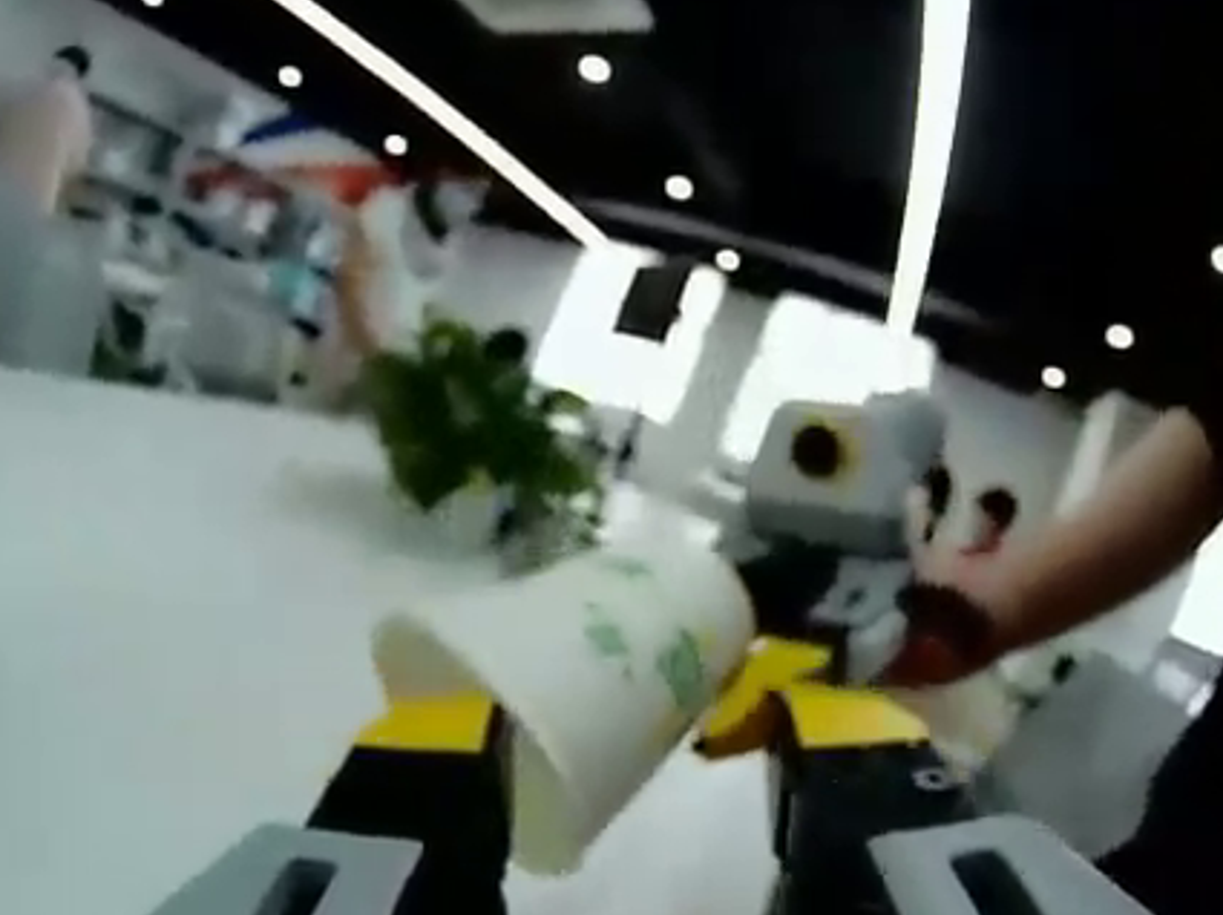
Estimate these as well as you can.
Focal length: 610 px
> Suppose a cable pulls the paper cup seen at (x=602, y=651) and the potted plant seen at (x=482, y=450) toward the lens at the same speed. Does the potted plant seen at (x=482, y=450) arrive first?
no
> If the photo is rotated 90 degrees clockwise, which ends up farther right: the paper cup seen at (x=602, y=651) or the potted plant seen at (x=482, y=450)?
the potted plant
